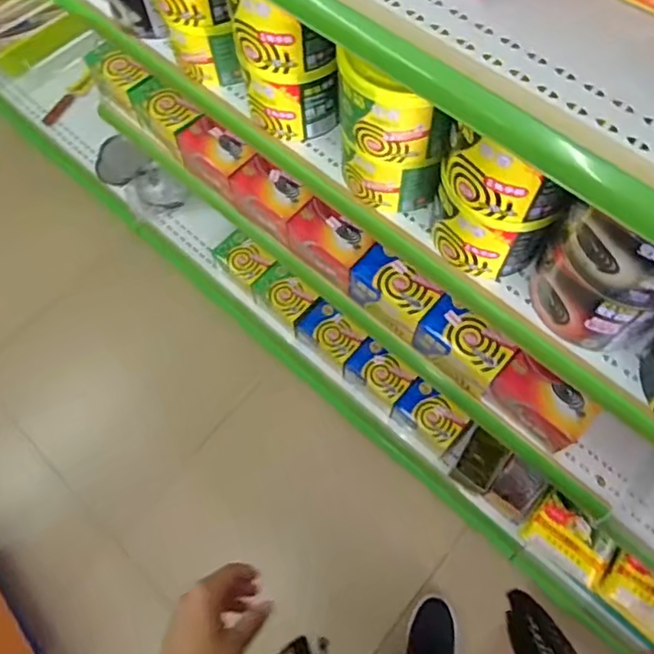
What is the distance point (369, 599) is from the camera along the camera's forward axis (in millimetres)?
1640

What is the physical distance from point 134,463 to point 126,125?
941mm

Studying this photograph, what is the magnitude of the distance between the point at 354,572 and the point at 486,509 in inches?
18.67

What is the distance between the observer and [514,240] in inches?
24.74

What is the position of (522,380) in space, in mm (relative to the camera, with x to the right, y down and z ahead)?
(298, 79, 907)

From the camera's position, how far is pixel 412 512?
1.683 metres

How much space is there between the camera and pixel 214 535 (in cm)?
165.7

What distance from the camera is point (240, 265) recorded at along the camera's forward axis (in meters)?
1.493

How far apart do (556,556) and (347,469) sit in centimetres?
63.0

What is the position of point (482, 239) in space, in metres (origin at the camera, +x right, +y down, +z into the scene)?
(0.169, -0.096, 0.634)

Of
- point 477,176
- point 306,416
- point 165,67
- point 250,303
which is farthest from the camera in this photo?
point 306,416

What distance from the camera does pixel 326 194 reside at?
0.768 metres

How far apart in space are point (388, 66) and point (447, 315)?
0.517 meters

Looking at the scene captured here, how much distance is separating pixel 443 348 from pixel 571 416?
8.25 inches

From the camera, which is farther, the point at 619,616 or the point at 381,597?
the point at 381,597

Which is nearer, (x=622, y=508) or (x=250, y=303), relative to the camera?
(x=622, y=508)

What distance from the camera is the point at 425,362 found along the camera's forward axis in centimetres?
102.8

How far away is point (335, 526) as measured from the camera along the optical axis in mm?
1704

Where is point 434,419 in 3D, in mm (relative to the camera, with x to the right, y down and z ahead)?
(241, 203, 1345)

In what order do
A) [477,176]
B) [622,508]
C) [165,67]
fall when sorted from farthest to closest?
1. [622,508]
2. [165,67]
3. [477,176]

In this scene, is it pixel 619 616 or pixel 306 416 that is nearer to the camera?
pixel 619 616

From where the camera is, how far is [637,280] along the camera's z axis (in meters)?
0.499

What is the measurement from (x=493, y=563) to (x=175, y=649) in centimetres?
124.4
